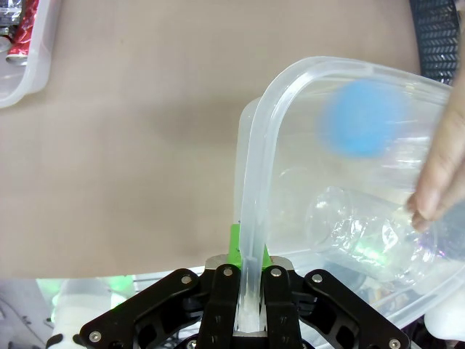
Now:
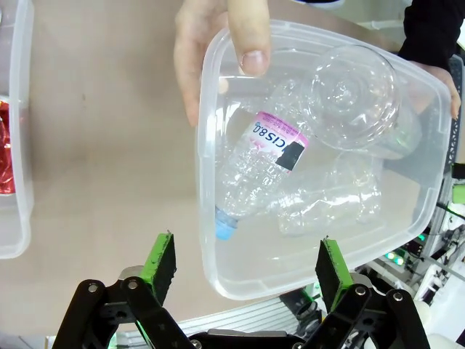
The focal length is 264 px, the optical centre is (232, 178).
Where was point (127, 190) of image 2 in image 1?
[152, 71]
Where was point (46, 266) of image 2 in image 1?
[46, 168]
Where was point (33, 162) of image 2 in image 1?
[56, 42]
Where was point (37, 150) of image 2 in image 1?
[63, 30]
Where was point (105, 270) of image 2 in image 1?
[115, 175]
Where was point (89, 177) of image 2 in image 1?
[112, 55]
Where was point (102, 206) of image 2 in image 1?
[122, 87]
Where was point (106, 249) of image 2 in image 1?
[119, 143]
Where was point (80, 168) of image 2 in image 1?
[104, 45]
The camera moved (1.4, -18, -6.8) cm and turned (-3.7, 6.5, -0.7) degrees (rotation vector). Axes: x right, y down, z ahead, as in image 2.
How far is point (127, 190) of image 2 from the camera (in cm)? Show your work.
Same point in image 1: (152, 71)
Lens distortion: too large to triangulate
Depth by eye: about 36.2 cm
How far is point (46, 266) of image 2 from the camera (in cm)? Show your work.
Same point in image 1: (46, 168)
Lens distortion: too large to triangulate
Depth by eye: about 34.0 cm
